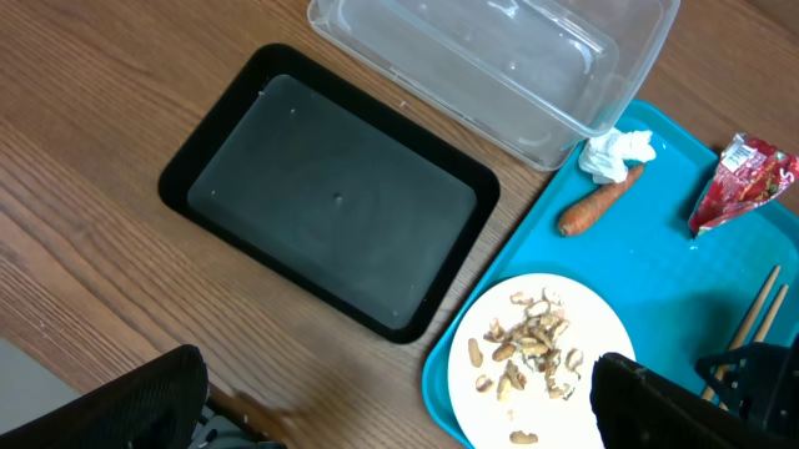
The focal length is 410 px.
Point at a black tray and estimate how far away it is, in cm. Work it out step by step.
Position in the image: (306, 173)
Endpoints: (209, 115), (458, 265)
Size in pixels = √((458 - 209)² + (265 - 115)²) = 291 px
Physical size ≈ 27.4 cm
Distance from the camera = focal length × physical size / size in pixels = 410 × 27.4 / 291 = 38.6 cm
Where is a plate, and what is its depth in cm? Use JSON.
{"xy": [562, 419], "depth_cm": 38.3}
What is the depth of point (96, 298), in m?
0.36
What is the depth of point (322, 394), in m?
0.37
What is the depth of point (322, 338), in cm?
37.6
